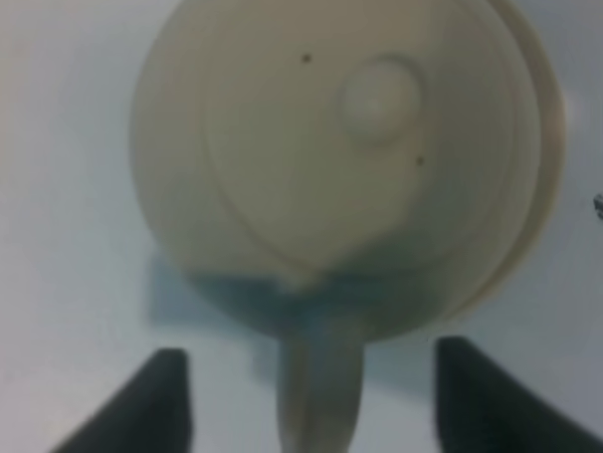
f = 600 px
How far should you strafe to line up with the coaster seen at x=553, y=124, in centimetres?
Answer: 7.4 cm right.
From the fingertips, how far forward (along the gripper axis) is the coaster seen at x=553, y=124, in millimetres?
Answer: Roughly 66 mm.
